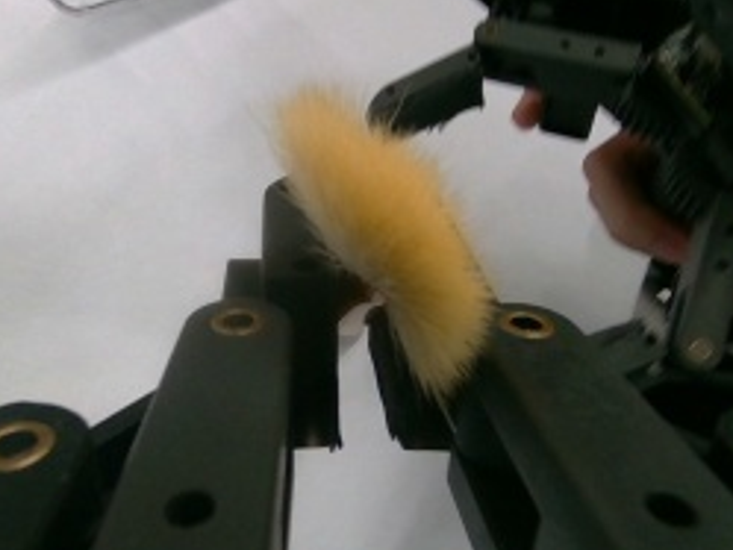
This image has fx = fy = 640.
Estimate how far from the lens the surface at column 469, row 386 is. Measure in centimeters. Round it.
roughly 8 centimeters

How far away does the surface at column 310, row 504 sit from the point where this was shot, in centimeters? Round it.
roughly 22 centimeters

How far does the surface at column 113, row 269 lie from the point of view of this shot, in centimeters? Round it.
roughly 22 centimeters

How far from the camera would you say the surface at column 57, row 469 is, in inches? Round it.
roughly 2 inches

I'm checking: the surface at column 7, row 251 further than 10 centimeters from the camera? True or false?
true

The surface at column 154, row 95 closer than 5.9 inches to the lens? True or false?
false

